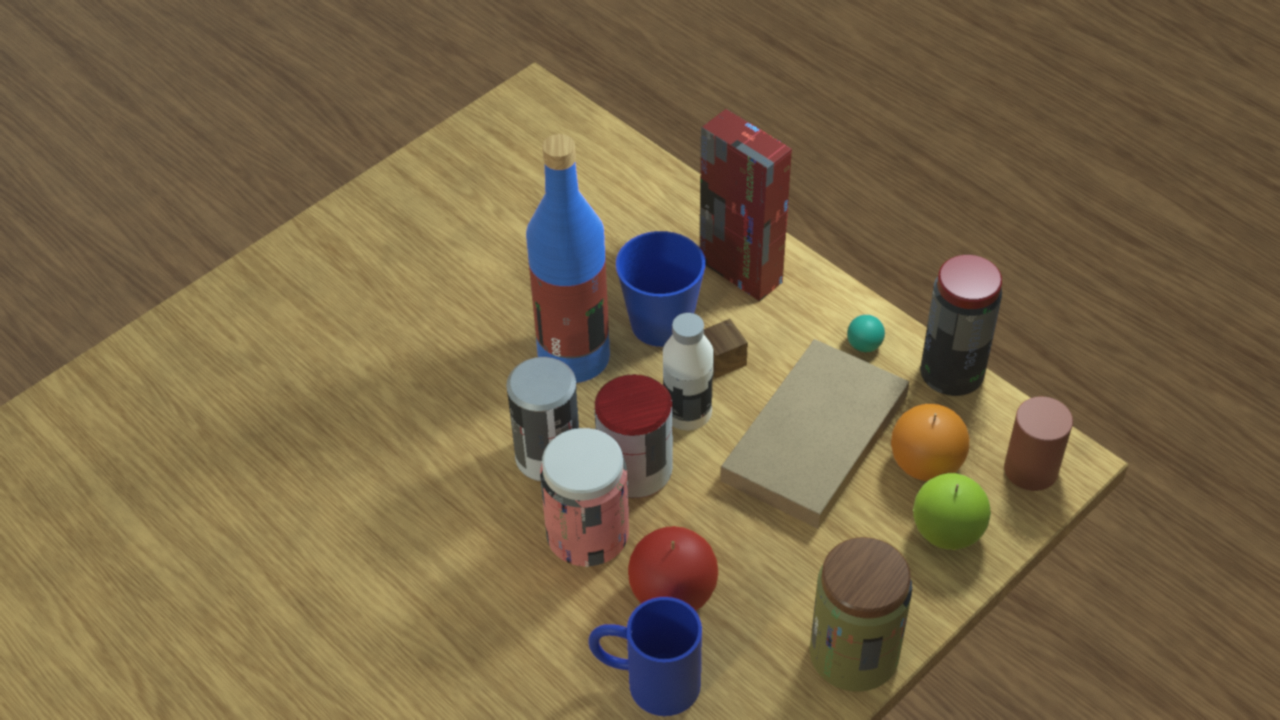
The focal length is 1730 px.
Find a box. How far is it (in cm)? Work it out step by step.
Location: (814, 433)
Edges: (769, 400), (862, 462)
Size in pixels = √((862 − 769)² + (462 − 400)²) = 112 px
Real size ≈ 11.5 cm
Distance = focal length × real size ÷ size in pixels = 1730 × 11.5 ÷ 112 = 177.6 cm
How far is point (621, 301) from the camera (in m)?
1.873
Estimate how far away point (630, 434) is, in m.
1.624
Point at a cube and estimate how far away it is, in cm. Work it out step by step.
Location: (726, 347)
Edges: (716, 324), (734, 369)
Size in pixels = √((734 − 716)² + (369 − 324)²) = 48 px
Real size ≈ 5.0 cm
Distance = focal length × real size ÷ size in pixels = 1730 × 5.0 ÷ 48 = 180.2 cm
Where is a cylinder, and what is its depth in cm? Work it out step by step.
Location: (1038, 443)
Edges: (1026, 489), (1049, 398)
Size in pixels = √((1049 − 1026)² + (489 − 398)²) = 94 px
Real size ≈ 9.6 cm
Distance = focal length × real size ÷ size in pixels = 1730 × 9.6 ÷ 94 = 176.7 cm
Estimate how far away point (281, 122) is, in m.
3.314
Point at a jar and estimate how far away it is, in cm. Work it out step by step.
Location: (585, 497)
Edges: (581, 428), (588, 565)
Size in pixels = √((588 − 581)² + (565 − 428)²) = 137 px
Real size ≈ 13.6 cm
Distance = focal length × real size ÷ size in pixels = 1730 × 13.6 ÷ 137 = 171.7 cm
